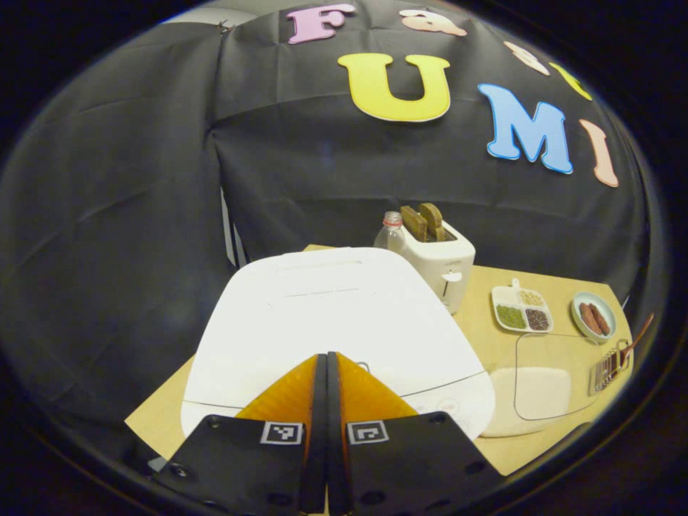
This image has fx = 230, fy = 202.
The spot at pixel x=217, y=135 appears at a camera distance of 25.5 in.
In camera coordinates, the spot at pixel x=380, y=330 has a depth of 7.9 in.
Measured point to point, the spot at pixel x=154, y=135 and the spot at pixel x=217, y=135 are 10.3 in apart.
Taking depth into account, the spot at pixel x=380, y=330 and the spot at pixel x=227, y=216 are 33.6 in apart.
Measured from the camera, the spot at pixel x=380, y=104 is 20.7 in away.
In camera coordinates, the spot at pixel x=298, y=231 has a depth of 31.6 in.
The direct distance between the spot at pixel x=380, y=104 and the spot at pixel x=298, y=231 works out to 22.2 in.
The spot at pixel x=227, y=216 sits 32.7 in from the camera.
